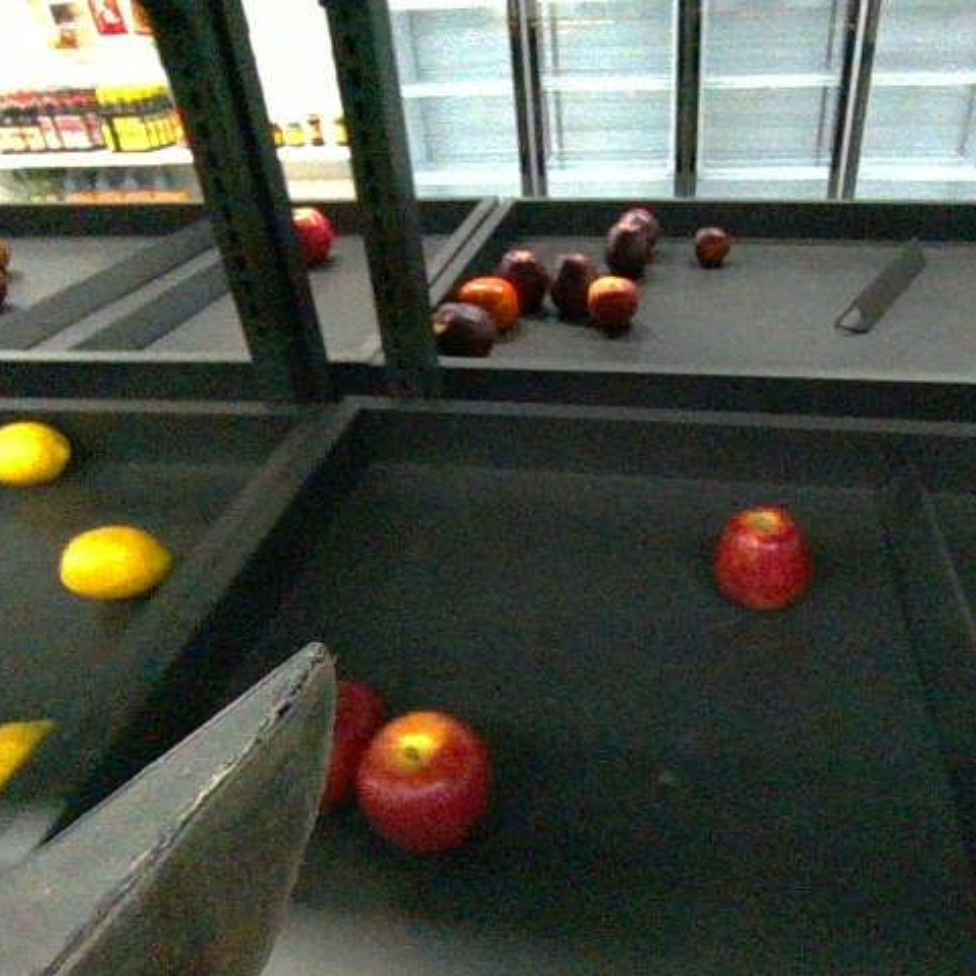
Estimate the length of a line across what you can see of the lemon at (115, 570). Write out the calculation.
Real size ≈ 6.8 cm
Opposite edges: (115, 525), (115, 598)
Apparent size = 598 − 525 = 73 px
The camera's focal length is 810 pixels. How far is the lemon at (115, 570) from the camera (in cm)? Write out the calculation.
Distance from the camera = focal length × real size ÷ apparent size = 810 × 6.8 ÷ 73 = 75.5 cm
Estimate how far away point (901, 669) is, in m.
0.656
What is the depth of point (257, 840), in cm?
8.1
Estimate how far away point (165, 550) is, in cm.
78.2
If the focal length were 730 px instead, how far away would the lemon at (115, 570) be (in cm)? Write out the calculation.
Distance from the camera = focal length × real size ÷ apparent size = 730 × 6.8 ÷ 73 = 68.0 cm
